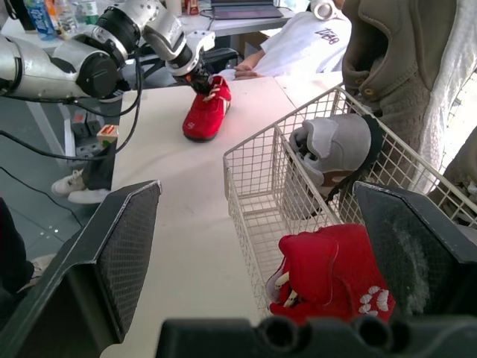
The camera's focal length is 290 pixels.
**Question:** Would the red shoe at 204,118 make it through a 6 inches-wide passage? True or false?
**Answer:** True.

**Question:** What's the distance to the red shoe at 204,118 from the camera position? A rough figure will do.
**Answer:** 0.55 metres.

